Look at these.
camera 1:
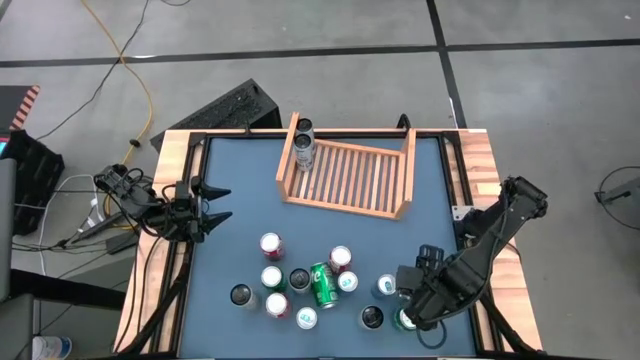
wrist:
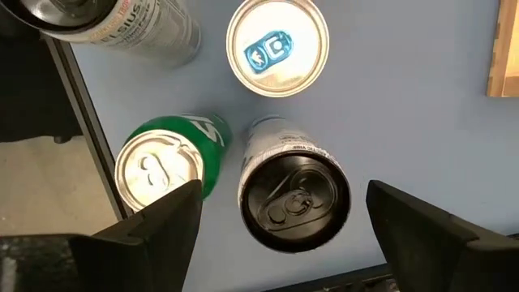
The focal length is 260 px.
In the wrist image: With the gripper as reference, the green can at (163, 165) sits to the left.
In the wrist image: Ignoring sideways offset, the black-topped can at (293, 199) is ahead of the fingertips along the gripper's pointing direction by 1.4 centimetres.
